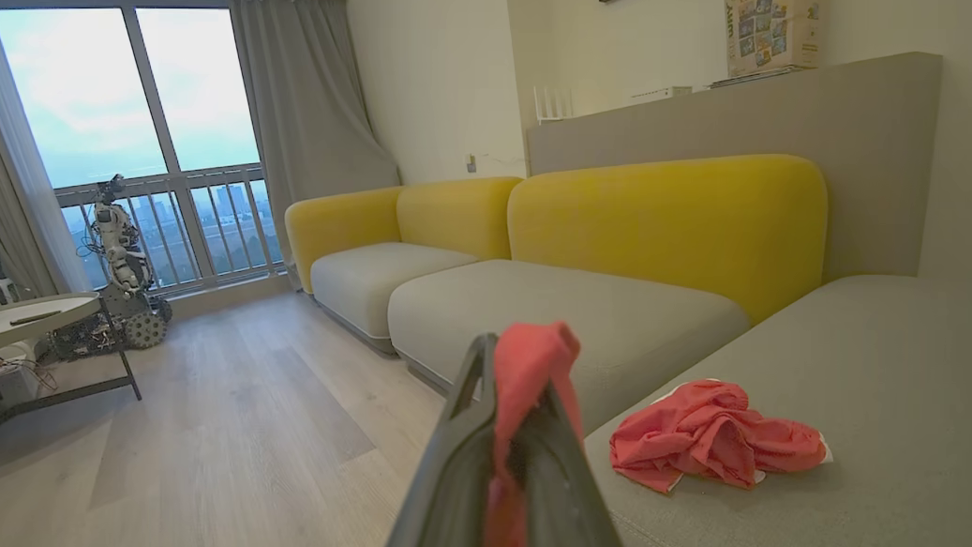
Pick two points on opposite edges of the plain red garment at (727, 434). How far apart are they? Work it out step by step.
True span ≈ 23.3 cm
Edges: (610, 440), (816, 430)
Span in the image = √((816 − 610)² + (440 − 430)²) = 206 px
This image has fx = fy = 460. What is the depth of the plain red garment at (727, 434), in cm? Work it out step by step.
Distance from the camera = focal length × true span ÷ span in the image = 460 × 23.3 ÷ 206 = 52.0 cm
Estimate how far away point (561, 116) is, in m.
2.314
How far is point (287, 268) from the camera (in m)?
3.483
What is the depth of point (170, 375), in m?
2.085
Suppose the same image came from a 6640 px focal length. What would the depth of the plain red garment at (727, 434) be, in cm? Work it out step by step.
Distance from the camera = focal length × true span ÷ span in the image = 6640 × 23.3 ÷ 206 = 751.0 cm
